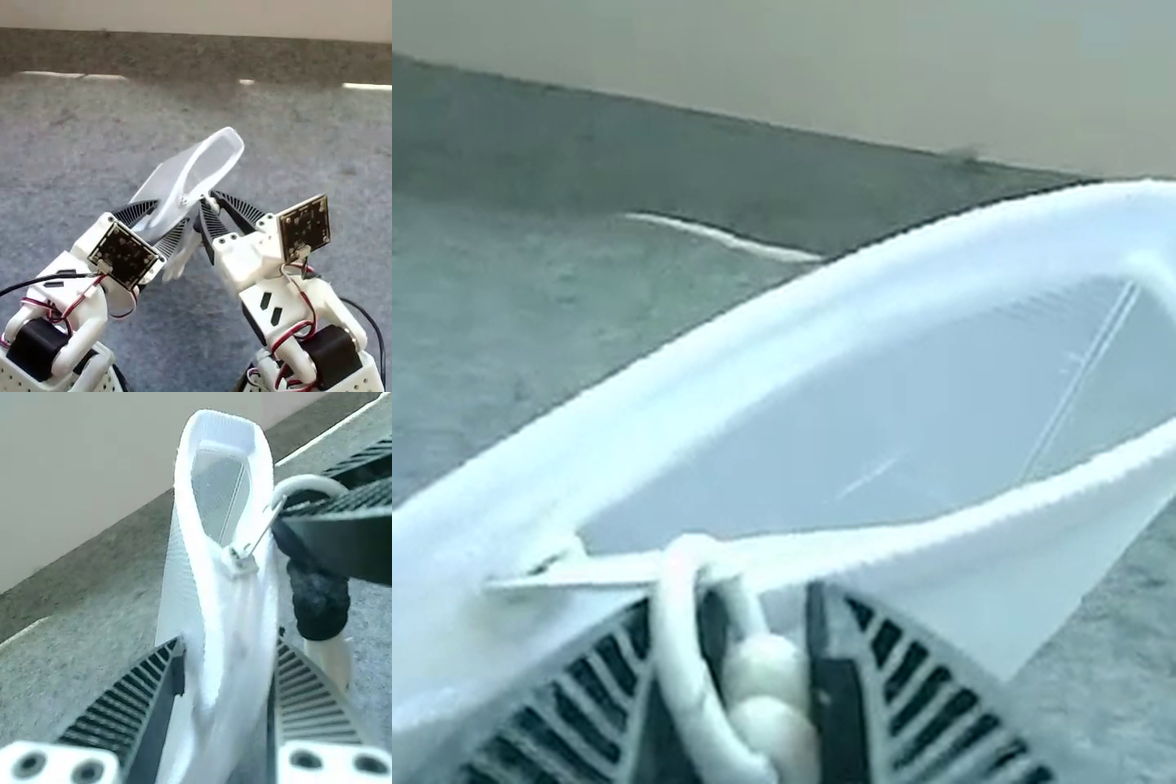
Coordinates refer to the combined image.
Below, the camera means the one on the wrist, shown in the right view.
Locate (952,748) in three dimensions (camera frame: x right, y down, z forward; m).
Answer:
(0.013, 0.027, 0.096)

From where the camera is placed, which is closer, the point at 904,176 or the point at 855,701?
the point at 855,701

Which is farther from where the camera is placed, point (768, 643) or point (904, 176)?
point (904, 176)

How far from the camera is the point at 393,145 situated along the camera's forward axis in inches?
23.44

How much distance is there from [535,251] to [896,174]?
15.0 centimetres

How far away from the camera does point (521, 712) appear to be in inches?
4.01

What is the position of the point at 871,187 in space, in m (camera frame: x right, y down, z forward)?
(0.036, -0.084, 0.511)

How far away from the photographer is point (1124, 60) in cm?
46.7

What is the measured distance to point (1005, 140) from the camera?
0.515 metres

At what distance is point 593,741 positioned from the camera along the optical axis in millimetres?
102

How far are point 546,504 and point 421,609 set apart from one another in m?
0.015

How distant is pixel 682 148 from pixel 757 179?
46 mm

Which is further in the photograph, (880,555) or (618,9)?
(618,9)

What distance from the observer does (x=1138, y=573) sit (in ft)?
1.127

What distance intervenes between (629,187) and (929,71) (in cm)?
13.6

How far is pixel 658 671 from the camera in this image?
0.113 m

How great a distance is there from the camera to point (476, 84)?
0.635 m
